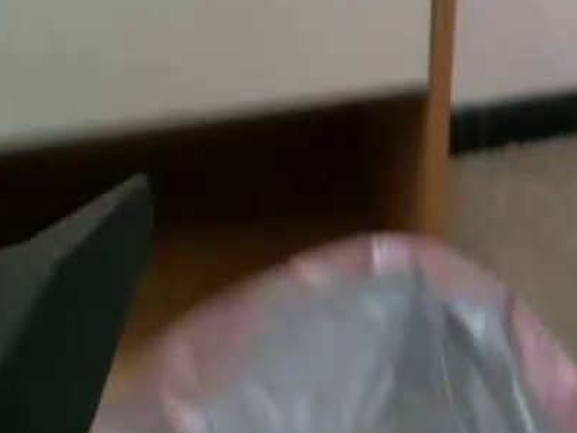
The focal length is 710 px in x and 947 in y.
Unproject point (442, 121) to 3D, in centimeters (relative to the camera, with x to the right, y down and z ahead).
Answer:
(9.1, -4.2, 41.2)

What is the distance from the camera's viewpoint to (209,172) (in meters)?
0.709

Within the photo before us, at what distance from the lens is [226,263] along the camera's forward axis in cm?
63.6

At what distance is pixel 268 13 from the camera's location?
36.9cm

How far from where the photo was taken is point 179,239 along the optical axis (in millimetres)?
659

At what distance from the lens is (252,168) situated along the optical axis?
0.710 metres

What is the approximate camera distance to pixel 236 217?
0.669m

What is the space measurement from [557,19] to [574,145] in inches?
5.08

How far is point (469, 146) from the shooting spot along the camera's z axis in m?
0.833

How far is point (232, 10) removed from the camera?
36.6cm

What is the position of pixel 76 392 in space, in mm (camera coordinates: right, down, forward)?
(-28, 18, 103)

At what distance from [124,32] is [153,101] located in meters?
0.032

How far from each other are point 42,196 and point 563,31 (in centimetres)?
56.3

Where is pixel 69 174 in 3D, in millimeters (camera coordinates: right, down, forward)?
(-209, -32, 722)

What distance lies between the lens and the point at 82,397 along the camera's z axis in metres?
0.104
